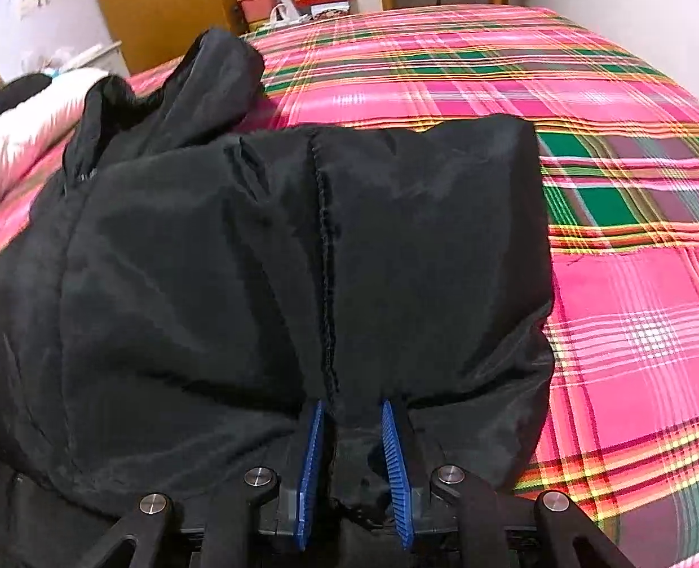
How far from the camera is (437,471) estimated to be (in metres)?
0.069

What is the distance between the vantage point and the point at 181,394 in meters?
0.110

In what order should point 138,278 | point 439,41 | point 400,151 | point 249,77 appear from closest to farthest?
point 138,278
point 400,151
point 249,77
point 439,41

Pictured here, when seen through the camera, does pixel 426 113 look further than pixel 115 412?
Yes

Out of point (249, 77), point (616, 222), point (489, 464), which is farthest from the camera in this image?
point (249, 77)

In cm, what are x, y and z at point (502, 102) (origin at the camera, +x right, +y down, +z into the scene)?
(14.8, -18.3, 28.4)

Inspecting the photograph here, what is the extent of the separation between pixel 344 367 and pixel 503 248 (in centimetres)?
7.0

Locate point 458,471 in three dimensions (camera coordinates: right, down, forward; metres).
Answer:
(0.025, 0.042, 0.069)

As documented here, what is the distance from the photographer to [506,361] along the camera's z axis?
4.13 inches

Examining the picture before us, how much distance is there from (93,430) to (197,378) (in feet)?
0.189

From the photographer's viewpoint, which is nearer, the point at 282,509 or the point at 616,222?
the point at 282,509

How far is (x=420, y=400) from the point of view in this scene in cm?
10.7

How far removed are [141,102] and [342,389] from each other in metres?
0.410

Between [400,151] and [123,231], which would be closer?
[123,231]

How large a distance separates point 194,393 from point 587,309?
17.8 cm

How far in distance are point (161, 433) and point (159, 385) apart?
1.8 centimetres

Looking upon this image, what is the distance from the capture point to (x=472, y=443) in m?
0.095

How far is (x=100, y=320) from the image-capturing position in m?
0.109

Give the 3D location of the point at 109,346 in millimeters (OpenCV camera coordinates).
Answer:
(-91, 21, 108)

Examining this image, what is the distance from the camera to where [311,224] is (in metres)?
0.121

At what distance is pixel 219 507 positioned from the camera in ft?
0.184

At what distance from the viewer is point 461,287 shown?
11.3 centimetres

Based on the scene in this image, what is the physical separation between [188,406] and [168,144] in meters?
0.178
